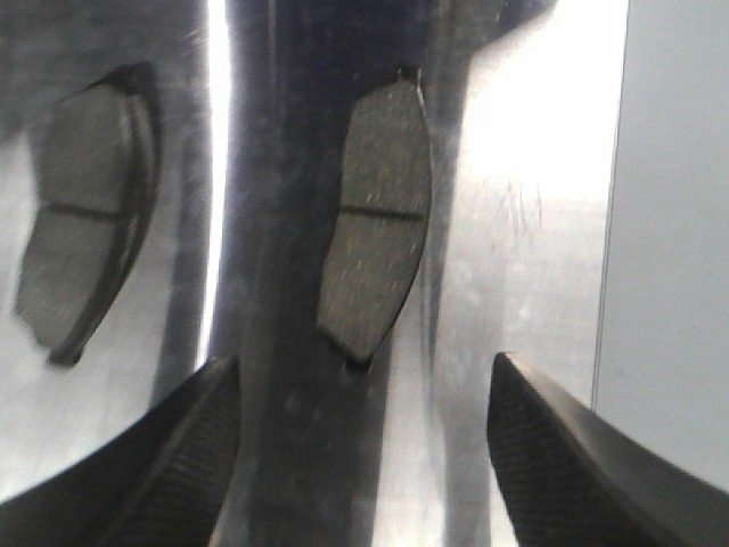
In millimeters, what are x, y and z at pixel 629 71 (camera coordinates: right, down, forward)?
(98, -68, 208)

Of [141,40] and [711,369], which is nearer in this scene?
[141,40]

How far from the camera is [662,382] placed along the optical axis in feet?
2.918

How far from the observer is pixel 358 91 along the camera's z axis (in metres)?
0.214

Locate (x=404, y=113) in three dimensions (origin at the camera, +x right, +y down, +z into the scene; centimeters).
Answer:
(1.5, -5.2, 20.4)

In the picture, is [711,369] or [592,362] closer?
[592,362]

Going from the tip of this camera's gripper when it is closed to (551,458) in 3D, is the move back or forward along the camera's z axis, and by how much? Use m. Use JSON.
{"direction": "back", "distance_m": 0.033}

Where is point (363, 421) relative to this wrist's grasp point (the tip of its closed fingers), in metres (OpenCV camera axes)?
(0.000, 0.033, 0.096)

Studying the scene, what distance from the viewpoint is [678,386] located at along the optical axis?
0.890 metres

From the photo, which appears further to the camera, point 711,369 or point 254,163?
point 711,369

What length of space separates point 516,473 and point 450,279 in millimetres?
112

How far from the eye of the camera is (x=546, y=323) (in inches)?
8.26

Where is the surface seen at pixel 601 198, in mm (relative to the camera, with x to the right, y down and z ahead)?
(87, -21, 207)

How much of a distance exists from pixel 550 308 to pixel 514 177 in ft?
0.166

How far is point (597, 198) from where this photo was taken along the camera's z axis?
8.17 inches

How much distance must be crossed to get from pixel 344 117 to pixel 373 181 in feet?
0.097

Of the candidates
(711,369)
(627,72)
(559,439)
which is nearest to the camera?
(559,439)

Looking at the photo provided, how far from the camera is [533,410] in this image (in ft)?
0.309

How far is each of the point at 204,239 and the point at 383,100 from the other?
3.42 inches

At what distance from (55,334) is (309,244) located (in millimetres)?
101

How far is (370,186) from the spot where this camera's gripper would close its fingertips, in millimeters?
101

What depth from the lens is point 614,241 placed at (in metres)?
0.211

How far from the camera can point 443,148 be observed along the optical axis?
211mm

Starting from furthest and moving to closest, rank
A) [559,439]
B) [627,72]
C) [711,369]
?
[711,369] → [627,72] → [559,439]

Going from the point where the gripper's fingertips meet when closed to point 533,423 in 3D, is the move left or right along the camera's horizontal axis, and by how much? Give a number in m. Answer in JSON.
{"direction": "right", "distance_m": 0.028}

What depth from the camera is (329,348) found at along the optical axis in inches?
8.54

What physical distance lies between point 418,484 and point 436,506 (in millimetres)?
11
